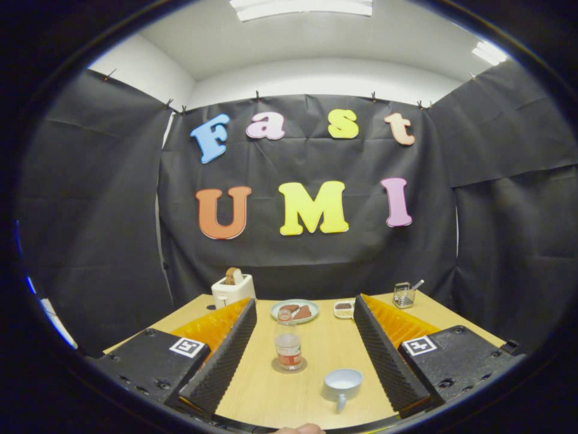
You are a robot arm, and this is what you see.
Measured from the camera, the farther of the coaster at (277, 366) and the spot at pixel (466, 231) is the spot at pixel (466, 231).
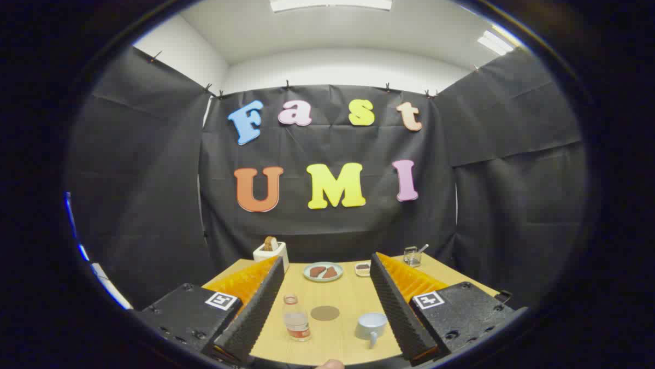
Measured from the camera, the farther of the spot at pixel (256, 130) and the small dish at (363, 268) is the spot at pixel (256, 130).
